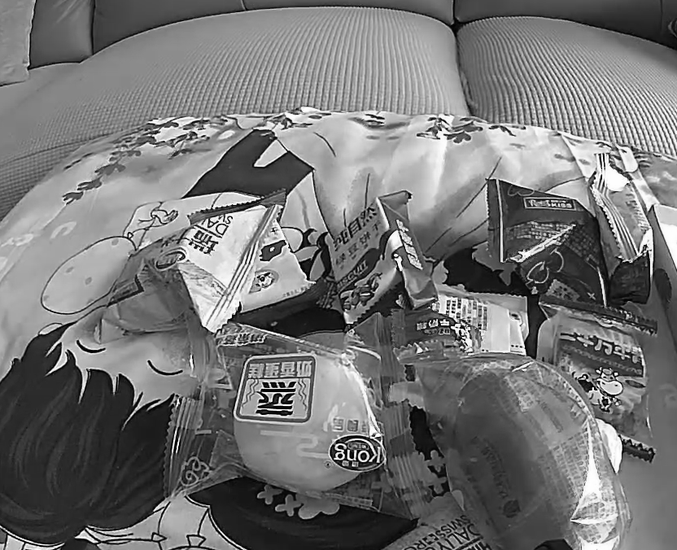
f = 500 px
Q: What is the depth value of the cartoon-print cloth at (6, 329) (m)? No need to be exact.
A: ~0.26 meters
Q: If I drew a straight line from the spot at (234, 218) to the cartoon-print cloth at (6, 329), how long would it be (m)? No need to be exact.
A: ~0.17 meters
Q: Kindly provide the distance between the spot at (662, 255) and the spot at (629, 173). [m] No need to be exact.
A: ~0.15 meters
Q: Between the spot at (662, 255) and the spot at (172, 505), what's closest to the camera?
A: the spot at (172, 505)
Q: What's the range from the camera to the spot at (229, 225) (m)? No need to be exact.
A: ~0.23 meters
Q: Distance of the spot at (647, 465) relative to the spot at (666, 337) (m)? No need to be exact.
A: ~0.09 meters
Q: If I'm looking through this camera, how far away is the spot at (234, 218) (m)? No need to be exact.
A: ~0.23 meters
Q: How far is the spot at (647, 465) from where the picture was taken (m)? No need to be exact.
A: ~0.18 meters
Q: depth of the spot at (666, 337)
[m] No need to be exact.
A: ~0.24 meters
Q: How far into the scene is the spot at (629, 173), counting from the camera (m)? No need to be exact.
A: ~0.37 meters
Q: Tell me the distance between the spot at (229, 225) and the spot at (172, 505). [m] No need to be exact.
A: ~0.13 meters
